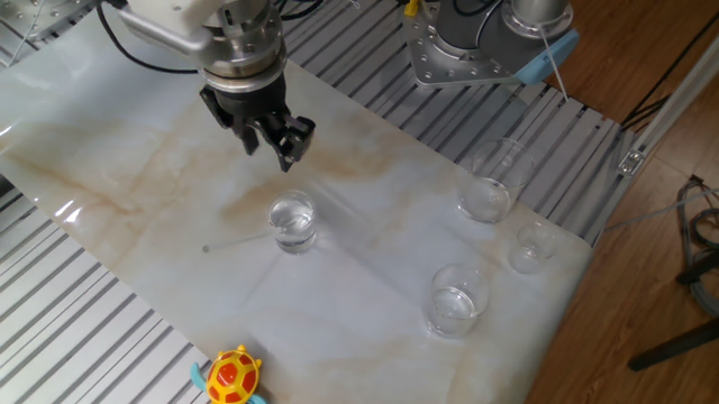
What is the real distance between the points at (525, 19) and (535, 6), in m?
0.033
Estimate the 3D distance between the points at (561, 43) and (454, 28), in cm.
20.4
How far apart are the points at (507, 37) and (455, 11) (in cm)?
12.2
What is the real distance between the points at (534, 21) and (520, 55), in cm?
7.0
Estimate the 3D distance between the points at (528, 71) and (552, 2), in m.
0.128
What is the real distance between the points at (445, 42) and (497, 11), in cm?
13.4
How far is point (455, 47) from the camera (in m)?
0.996
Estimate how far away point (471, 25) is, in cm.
92.3
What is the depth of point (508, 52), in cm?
88.5
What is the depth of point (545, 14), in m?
0.793
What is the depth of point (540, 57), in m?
0.852
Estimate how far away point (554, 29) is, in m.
0.823
